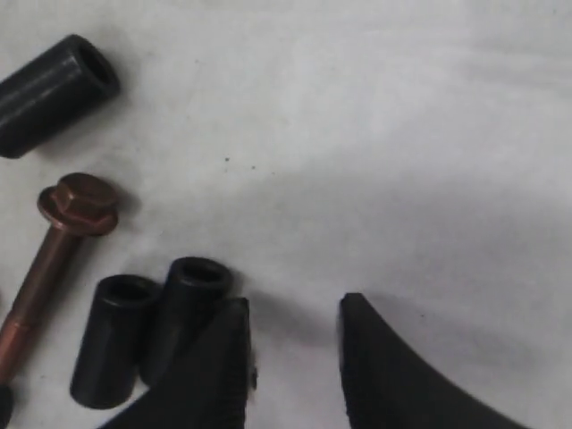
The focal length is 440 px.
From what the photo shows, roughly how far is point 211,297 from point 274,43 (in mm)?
66

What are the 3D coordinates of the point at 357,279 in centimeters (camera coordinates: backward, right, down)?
(-12.3, 1.9, 2.3)

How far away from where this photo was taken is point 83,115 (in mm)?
110

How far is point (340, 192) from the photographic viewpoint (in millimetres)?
117

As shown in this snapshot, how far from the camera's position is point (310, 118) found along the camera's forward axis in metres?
0.112

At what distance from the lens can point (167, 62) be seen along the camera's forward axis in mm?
110

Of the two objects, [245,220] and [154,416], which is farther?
[245,220]

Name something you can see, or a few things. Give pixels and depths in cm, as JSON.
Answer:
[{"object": "bolt", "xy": [63, 227], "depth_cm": 11.1}]

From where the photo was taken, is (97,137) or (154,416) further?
(97,137)

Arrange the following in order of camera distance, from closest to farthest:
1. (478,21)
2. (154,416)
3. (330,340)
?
(154,416) → (478,21) → (330,340)

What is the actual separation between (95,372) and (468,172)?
0.110 m

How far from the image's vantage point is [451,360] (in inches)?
5.00

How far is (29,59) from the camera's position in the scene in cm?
11.2

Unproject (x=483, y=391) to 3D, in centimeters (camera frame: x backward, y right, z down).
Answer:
(-12.9, 5.7, 5.7)

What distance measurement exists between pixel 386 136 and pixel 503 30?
0.036 metres

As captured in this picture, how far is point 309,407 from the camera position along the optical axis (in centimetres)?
13.4

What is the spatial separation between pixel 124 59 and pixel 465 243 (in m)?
0.100

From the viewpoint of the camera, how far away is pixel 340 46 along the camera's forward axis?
107 mm
